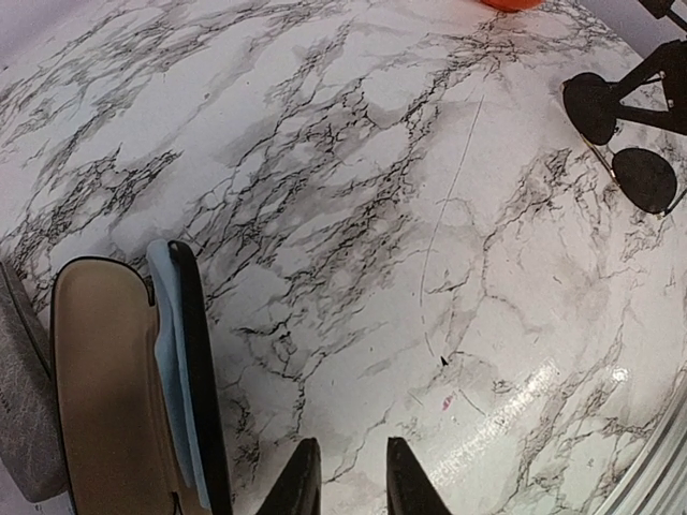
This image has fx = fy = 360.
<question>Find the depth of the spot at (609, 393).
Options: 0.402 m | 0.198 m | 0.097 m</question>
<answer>0.198 m</answer>
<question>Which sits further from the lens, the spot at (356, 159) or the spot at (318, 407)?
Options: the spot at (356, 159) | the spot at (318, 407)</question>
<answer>the spot at (356, 159)</answer>
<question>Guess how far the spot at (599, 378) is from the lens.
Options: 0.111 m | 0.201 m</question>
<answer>0.201 m</answer>
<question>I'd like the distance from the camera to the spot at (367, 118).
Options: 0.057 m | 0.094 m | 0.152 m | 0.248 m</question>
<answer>0.248 m</answer>
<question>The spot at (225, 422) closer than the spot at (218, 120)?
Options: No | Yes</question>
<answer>Yes</answer>
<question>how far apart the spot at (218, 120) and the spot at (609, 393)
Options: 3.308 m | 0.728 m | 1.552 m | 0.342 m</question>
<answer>0.342 m</answer>
